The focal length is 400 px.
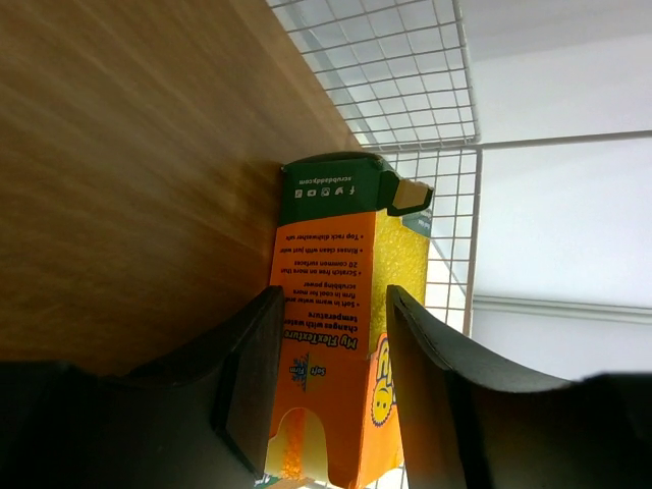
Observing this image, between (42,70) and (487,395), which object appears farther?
(42,70)

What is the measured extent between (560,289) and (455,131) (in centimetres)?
67.4

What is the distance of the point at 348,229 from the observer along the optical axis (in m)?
0.142

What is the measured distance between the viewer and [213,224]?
0.132m

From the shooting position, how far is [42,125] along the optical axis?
83mm

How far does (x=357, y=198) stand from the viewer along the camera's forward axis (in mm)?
143

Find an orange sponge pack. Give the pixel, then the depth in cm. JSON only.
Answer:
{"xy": [321, 307], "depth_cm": 14.1}

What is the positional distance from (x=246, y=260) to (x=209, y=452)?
0.086 m

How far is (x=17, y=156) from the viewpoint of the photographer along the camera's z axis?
0.259 feet

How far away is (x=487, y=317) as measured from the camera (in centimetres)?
94.9

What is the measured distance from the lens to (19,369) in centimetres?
3.4

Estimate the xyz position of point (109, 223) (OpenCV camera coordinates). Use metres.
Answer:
(-0.055, -0.005, 0.098)

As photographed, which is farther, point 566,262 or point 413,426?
point 566,262

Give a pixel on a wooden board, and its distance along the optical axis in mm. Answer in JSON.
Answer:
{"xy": [133, 153], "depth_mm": 103}

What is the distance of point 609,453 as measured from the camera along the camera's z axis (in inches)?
1.30

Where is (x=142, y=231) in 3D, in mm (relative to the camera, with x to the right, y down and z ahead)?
(-51, -4, 106)

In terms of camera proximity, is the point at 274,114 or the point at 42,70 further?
the point at 274,114

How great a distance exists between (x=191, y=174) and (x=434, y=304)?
0.403 m

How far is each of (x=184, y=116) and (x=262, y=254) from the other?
0.195 ft
